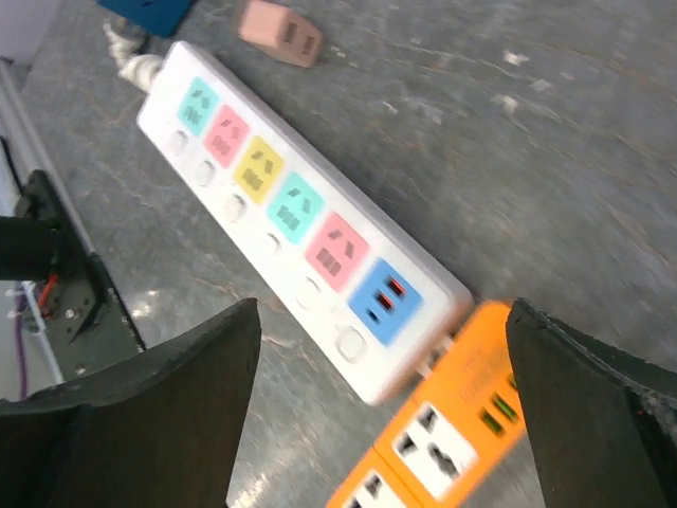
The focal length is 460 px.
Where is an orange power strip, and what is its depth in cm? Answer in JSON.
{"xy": [454, 431], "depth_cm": 21.5}
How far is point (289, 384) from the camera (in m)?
0.31
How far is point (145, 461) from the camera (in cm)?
7.8
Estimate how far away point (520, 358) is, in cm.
13.4
